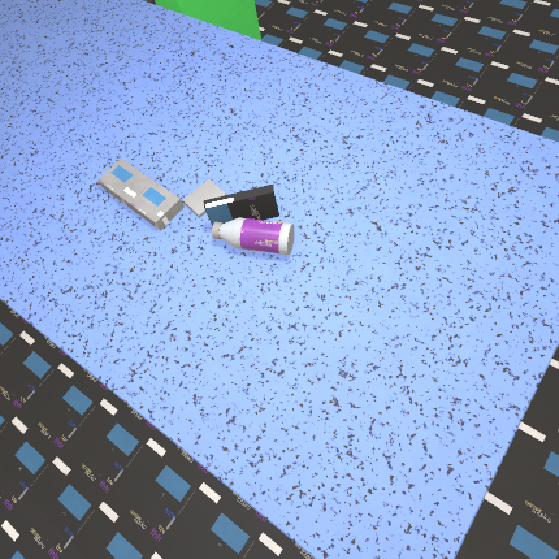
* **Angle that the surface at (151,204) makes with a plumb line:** 90 degrees
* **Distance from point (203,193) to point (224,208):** 0.109 m
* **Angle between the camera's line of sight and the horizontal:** 63 degrees
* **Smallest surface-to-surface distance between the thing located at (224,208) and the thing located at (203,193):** 0.030 m
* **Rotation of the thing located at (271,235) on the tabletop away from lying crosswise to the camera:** 12 degrees
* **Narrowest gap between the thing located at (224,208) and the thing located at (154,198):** 0.075 m
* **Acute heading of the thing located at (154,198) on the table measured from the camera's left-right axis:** 40 degrees
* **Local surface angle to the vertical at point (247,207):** 0 degrees
